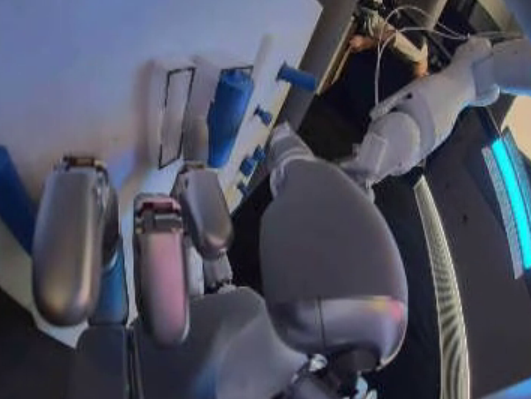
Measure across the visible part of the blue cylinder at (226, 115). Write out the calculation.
Physical size ≈ 2.2 cm
Opposite edges: (208, 110), (241, 120)
Size in the image = sqrt((241 - 208)^2 + (120 - 110)^2) = 34 px
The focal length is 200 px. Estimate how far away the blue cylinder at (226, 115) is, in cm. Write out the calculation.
Distance = focal length * physical size / size in the image = 200 * 2.2 / 34 = 12.9 cm
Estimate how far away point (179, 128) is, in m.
0.115
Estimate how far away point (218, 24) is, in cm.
10.9
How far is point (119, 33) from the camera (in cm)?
6.6
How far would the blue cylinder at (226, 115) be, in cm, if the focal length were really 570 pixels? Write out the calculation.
Distance = focal length * physical size / size in the image = 570 * 2.2 / 34 = 36.9 cm
